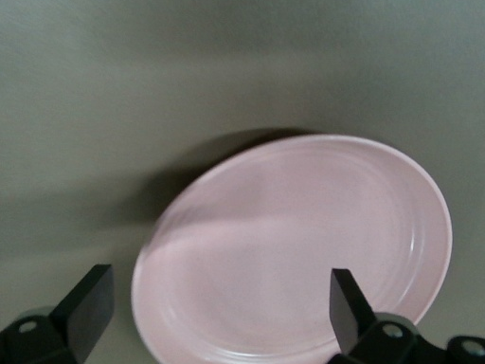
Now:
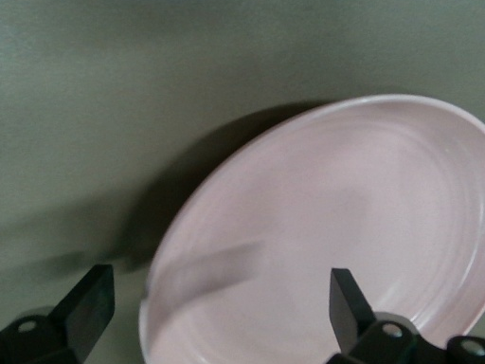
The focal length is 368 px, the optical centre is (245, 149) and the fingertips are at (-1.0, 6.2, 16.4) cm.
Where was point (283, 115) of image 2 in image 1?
[273, 135]
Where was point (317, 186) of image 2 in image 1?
[291, 197]
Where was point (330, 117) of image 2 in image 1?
[310, 143]
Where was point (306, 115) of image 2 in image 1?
[291, 139]
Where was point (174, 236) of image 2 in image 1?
[169, 218]
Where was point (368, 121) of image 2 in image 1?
[341, 154]
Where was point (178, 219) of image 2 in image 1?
[174, 204]
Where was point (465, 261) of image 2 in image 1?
[406, 282]
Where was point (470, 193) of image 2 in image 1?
[415, 228]
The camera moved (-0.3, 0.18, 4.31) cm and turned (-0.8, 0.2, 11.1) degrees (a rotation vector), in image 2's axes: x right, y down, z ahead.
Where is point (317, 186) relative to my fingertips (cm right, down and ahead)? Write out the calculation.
In image 1: (291, 197)
Lens distortion: small
With the camera's turn undone = (291, 197) rotated by (0.8, -0.2, -11.1) degrees = (298, 182)
Parallax in x = 298 - 317 = -19 px
Pixels from centre = 298 - 245 = 53 px
Depth = (focal length × move right - pixels from centre × move ahead) / parallax = (368 × (-0.3) - 53 × 4.31) / (-19) = (-110.4 - 228.43) / (-19) = -338.83 / (-19) = 17.8 cm
Right of the camera = (x - centre x) × depth / focal length = (317 - 245) × 17.8 / 368 = 3.5 cm
Down from the camera = (y - centre y) × depth / focal length = (186 - 149) × 17.8 / 368 = 1.8 cm
From the fingertips = (right, down, depth) - fingertips = (3.5, 1.8, 17.8) - (-1.0, 6.2, 16.4) = (4.5, -4.4, 1.4) cm
Between the fingers? no
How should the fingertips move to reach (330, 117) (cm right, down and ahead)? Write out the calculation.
In image 1: (310, 143)
Lens distortion: small
With the camera's turn undone = (310, 143) rotated by (0.8, -0.2, -11.1) degrees = (306, 126)
Parallax in x = 306 - 330 = -24 px
Pixels from centre = 306 - 245 = 61 px
Depth = (focal length × move right - pixels from centre × move ahead) / parallax = (368 × (-0.3) - 61 × 4.31) / (-24) = (-110.4 - 262.91) / (-24) = -373.31 / (-24) = 15.6 cm
Right of the camera = (x - centre x) × depth / focal length = (330 - 245) × 15.6 / 368 = 3.6 cm
Down from the camera = (y - centre y) × depth / focal length = (117 - 149) × 15.6 / 368 = -1.4 cm
From the fingertips = (right, down, depth) - fingertips = (3.6, -1.4, 15.6) - (-1.0, 6.2, 16.4) = (4.6, -7.6, -0.8) cm
Between the fingers? no
